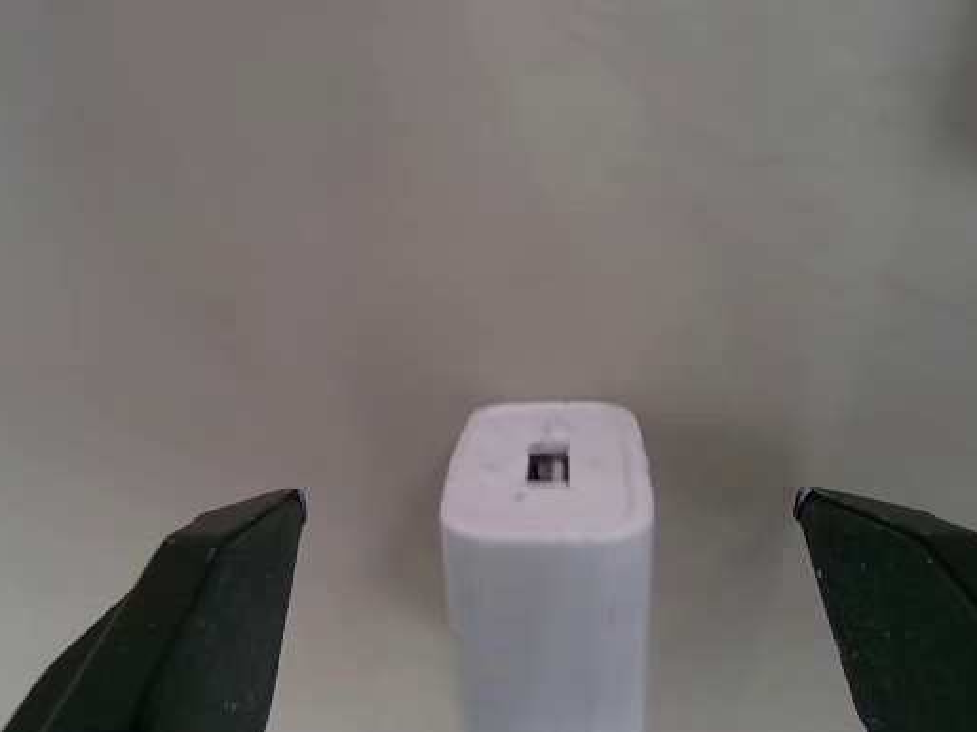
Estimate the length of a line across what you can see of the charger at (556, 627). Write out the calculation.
Physical span ≈ 2.2 cm
Edges: (451, 627), (647, 627)
Span in pixels = 647 - 451 = 196 px
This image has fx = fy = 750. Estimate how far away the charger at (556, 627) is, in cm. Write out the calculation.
Depth = focal length * physical span / span in pixels = 750 * 2.2 / 196 = 8.4 cm
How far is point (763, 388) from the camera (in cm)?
10.0
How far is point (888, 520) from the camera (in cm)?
8.2
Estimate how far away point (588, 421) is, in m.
0.097
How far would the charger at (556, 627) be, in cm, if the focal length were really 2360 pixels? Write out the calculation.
Depth = focal length * physical span / span in pixels = 2360 * 2.2 / 196 = 26.5 cm
